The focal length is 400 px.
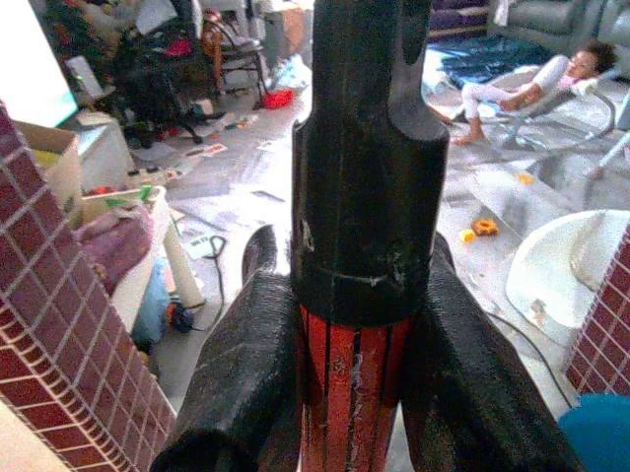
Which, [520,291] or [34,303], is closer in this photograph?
[34,303]

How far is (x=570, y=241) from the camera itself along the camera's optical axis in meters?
1.086

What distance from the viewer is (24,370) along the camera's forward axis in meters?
0.445

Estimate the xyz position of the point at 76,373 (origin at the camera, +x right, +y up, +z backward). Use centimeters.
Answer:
(-29.7, -17.2, -50.0)

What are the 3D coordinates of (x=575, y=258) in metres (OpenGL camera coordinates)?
(0.720, -0.063, -1.100)

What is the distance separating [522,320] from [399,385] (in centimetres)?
114.2

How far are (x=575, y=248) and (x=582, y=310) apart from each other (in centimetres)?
17.7

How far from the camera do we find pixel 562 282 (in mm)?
1078

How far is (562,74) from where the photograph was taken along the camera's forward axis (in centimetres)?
164.1

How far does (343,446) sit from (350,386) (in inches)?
0.76

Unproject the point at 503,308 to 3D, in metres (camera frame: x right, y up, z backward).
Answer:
(0.520, -0.202, -1.103)

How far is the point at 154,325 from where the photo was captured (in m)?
1.084

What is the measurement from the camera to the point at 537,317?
1.013 m

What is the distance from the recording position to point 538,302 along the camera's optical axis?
999 mm

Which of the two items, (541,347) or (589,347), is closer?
(589,347)

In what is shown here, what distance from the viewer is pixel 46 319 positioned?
46.4 cm

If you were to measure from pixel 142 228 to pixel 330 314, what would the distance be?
32.51 inches

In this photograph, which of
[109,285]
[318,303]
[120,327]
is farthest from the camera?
[109,285]

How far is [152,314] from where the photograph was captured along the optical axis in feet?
3.522

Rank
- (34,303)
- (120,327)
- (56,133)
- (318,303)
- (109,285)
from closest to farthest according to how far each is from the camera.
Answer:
(318,303) < (34,303) < (120,327) < (109,285) < (56,133)

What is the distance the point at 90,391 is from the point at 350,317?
58.1 centimetres

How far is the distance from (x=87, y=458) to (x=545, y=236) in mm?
1112

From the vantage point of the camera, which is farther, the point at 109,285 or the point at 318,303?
the point at 109,285
